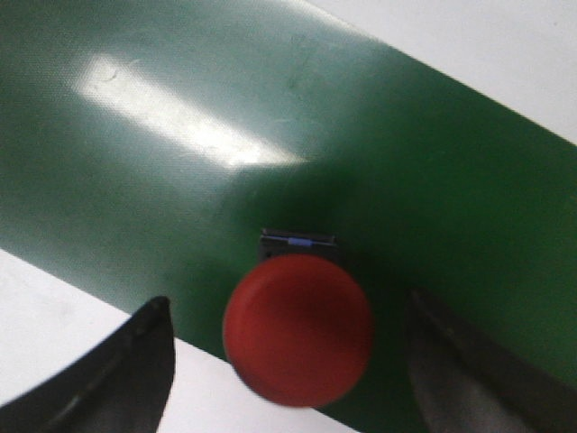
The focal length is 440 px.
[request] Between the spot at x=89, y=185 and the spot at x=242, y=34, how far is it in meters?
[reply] 0.088 meters
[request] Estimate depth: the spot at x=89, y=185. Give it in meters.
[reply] 0.186 meters
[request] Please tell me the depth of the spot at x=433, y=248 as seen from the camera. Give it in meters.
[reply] 0.183 meters
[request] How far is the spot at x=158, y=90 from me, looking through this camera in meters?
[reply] 0.182 meters
